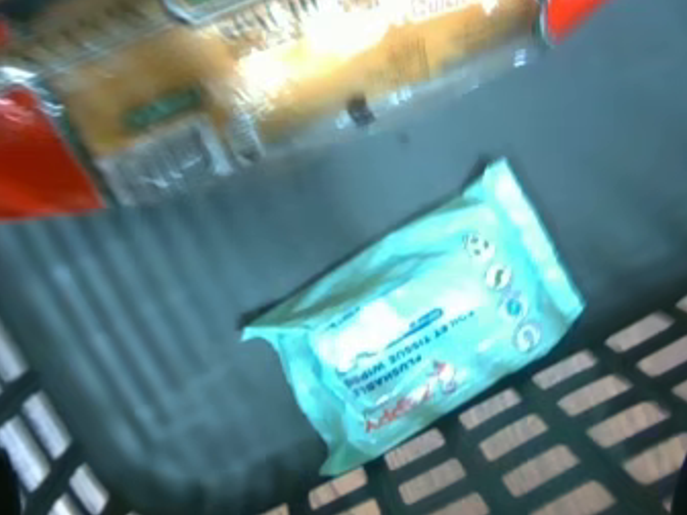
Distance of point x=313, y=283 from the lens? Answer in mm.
286 mm.
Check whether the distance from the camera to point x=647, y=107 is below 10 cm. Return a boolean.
False
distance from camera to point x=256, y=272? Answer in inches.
Close to 11.1 in.
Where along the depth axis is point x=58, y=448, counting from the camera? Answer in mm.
It's about 262 mm away.
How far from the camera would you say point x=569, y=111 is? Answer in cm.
Close to 28.9 cm.
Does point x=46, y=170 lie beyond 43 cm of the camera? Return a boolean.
False
